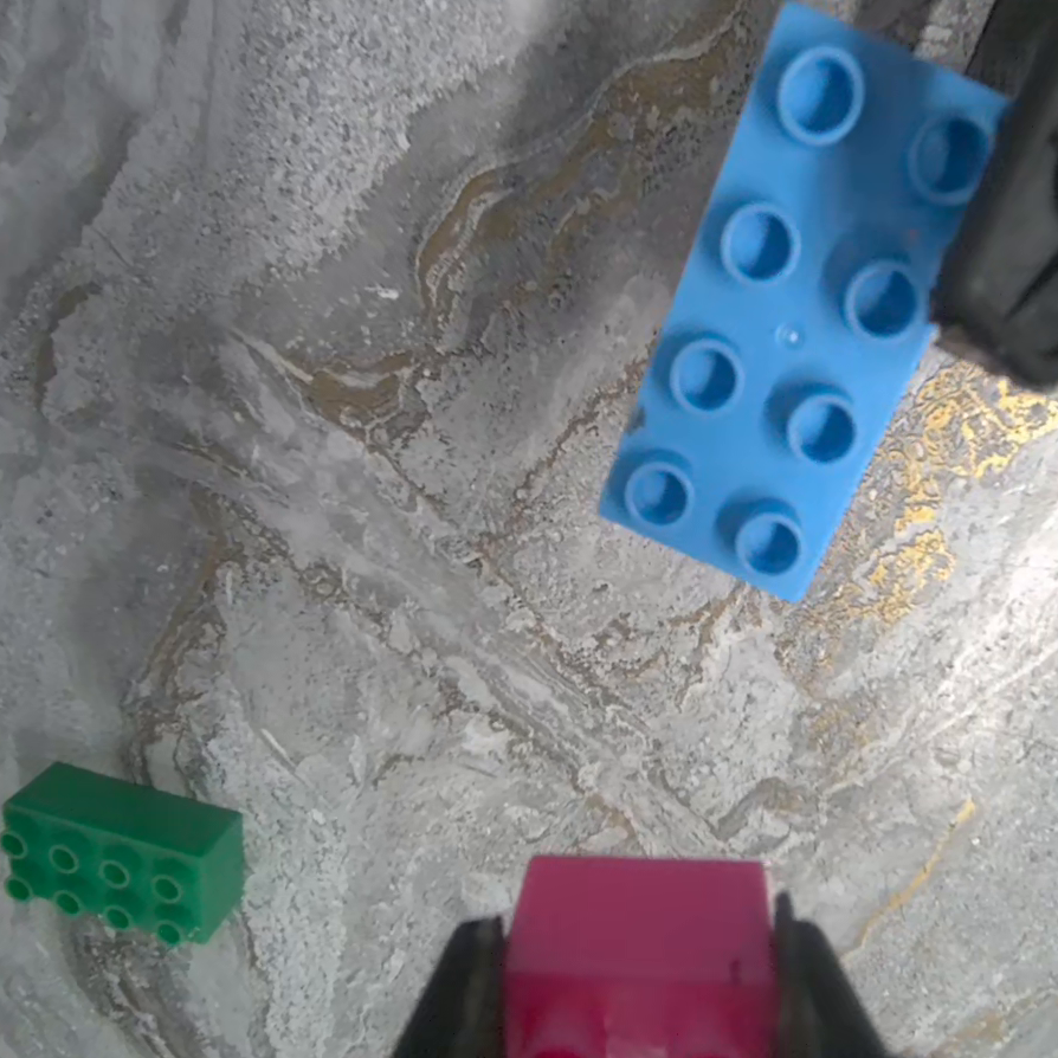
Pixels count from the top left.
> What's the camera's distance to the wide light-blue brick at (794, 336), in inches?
Maybe 4.3 in.
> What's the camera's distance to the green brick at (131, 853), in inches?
Maybe 9.1 in.
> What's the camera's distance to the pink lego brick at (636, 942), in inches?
Maybe 3.6 in.
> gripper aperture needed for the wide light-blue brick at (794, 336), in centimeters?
Around 3.3 cm across.
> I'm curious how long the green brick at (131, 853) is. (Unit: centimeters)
It comes to about 7.0 cm.
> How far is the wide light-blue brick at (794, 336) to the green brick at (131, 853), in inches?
It's about 9.4 in.
